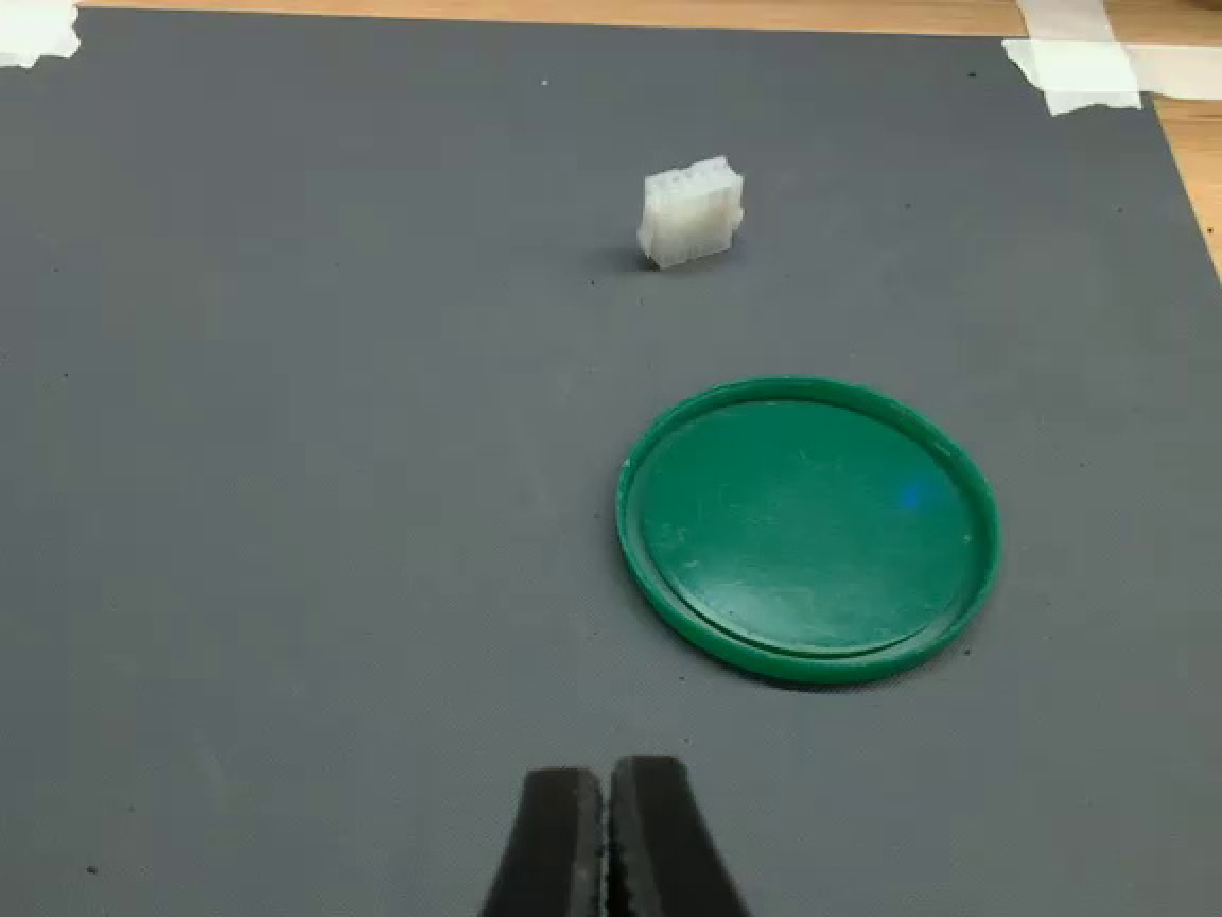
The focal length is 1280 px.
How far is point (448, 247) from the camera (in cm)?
36.8
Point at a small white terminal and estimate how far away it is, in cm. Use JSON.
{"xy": [690, 215], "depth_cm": 34.9}
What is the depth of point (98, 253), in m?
0.369
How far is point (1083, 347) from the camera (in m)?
0.336
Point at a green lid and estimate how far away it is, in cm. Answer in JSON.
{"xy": [807, 527], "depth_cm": 29.3}
